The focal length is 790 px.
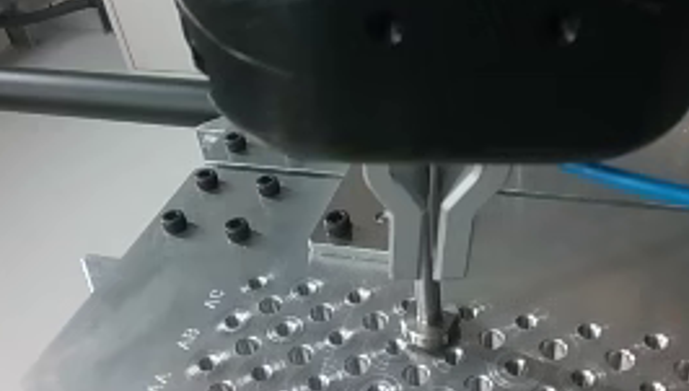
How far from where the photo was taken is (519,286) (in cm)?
27.5

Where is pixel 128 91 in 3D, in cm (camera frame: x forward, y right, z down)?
(50.2, -13.6, -6.5)

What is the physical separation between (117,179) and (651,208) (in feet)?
5.02

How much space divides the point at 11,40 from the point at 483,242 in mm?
2196

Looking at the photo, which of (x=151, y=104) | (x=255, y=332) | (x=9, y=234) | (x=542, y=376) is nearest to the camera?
(x=542, y=376)

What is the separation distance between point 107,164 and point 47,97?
4.190 feet

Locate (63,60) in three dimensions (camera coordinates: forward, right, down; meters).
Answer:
(2.133, -0.745, -0.357)

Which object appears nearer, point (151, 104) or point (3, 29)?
point (151, 104)

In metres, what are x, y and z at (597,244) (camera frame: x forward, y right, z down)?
(0.286, 0.093, 0.018)

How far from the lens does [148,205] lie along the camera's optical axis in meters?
1.62

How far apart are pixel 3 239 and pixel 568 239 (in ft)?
4.98

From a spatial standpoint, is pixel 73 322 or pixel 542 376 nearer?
pixel 542 376

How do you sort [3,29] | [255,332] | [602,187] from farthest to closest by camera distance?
1. [3,29]
2. [602,187]
3. [255,332]

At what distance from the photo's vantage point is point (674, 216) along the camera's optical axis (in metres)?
0.29

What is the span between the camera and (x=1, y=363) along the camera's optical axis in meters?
1.33

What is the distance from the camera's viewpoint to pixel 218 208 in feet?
1.11

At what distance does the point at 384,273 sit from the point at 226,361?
6.6 centimetres

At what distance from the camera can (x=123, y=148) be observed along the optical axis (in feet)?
5.91

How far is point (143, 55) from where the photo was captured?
1953 millimetres

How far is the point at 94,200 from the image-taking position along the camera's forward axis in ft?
5.44

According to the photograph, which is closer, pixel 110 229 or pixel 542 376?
pixel 542 376

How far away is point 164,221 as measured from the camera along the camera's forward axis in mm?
327

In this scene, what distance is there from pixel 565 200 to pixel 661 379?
9.2 cm
